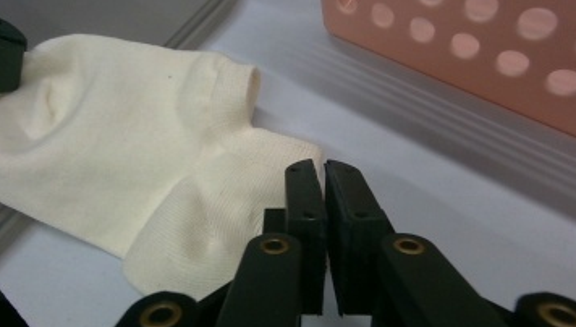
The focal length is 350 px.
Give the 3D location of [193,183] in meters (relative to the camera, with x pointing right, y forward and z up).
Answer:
(-0.031, 0.116, -0.007)

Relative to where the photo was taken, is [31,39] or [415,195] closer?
[415,195]

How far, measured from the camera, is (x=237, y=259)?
9.4cm

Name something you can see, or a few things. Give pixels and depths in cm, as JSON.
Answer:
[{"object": "sock", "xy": [110, 152], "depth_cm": 12.5}]

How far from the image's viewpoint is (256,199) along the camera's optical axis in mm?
104

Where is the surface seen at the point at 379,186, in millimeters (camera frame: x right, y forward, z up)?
(32, 121, -8)

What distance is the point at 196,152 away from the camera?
0.408 ft

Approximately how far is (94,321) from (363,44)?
0.140 metres

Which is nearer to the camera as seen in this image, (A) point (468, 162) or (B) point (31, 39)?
(A) point (468, 162)

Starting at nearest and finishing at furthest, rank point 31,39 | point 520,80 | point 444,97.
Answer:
point 520,80
point 444,97
point 31,39

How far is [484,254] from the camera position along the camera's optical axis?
10.7 cm

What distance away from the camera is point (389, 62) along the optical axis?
14.4cm

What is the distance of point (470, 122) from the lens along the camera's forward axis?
0.420 feet

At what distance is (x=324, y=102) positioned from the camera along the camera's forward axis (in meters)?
0.140

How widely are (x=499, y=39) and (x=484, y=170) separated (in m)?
0.042

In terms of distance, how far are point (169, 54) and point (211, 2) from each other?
0.162ft

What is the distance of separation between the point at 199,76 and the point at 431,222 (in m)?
0.096

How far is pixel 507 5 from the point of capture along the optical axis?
94 mm
